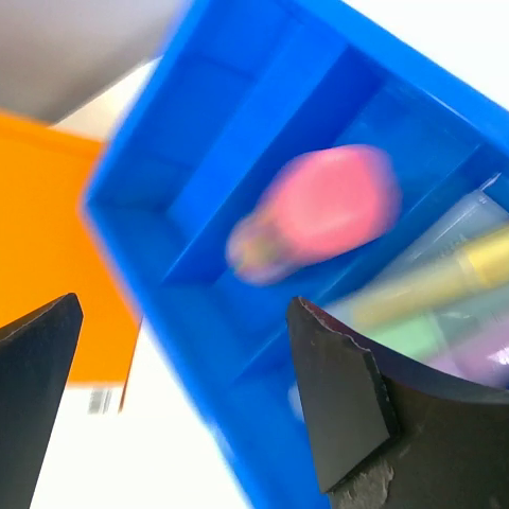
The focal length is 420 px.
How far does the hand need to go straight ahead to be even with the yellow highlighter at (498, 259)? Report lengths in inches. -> 1.9 in.
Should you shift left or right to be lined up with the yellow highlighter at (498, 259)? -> Right.
